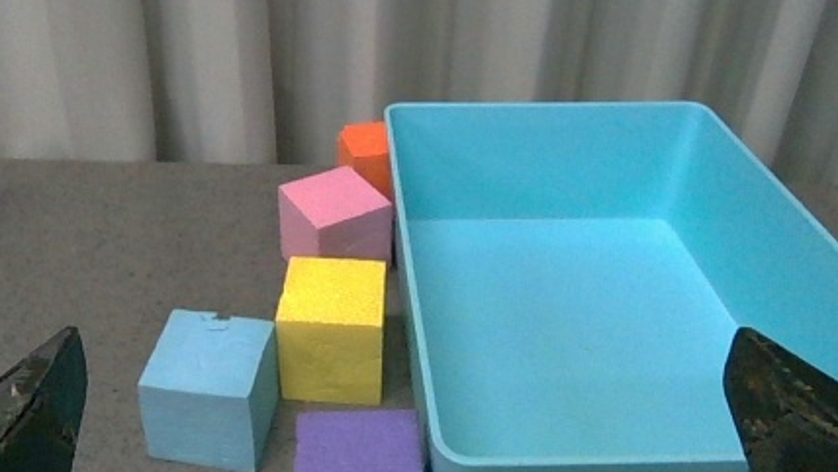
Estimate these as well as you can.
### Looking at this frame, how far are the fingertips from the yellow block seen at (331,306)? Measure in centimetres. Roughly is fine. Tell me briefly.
35 centimeters from the fingertips.

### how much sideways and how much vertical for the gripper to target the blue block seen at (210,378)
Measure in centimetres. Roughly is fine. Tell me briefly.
About 7 centimeters to the left and 23 centimeters down.

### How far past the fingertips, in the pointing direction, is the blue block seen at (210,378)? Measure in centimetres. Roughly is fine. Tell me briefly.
Estimated 22 centimeters.

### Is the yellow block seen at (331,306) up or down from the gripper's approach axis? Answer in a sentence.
For pointing at the yellow block seen at (331,306), the required vertical shift in the gripper's frame is down.

